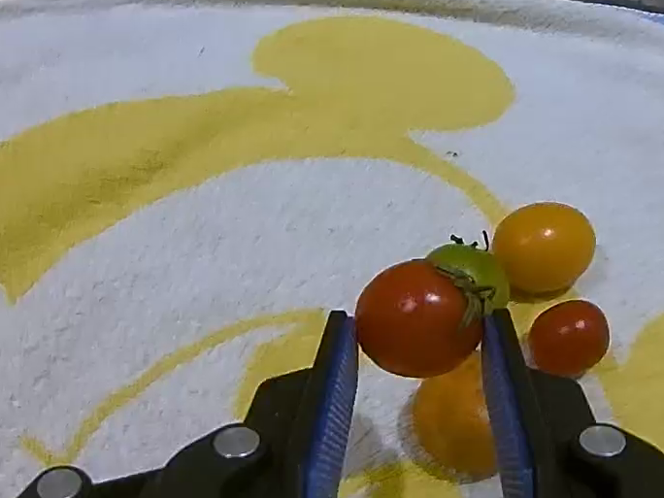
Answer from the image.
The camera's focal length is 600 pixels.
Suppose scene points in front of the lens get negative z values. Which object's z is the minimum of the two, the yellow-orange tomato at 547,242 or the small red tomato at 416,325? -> The yellow-orange tomato.
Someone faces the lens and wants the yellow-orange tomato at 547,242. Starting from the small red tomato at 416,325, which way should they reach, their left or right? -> Left.
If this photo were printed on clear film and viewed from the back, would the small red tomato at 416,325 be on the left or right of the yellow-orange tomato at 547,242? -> Right.
